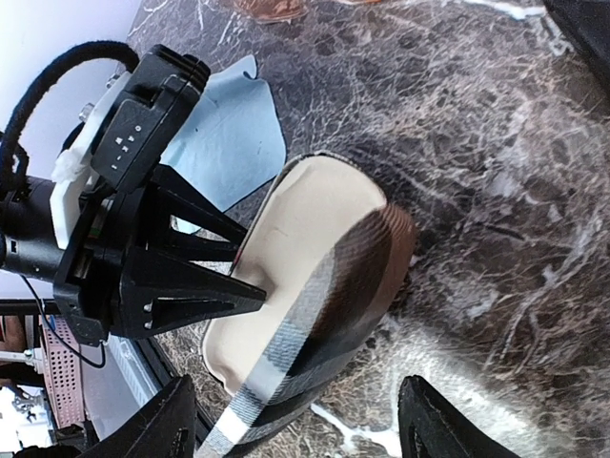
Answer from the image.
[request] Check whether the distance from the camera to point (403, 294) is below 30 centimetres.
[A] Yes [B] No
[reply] A
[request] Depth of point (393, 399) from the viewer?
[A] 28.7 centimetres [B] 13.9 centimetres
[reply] B
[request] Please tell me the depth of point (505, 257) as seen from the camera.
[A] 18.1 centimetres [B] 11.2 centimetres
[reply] B
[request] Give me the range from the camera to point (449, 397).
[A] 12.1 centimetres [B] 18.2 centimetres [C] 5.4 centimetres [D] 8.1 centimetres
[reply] A
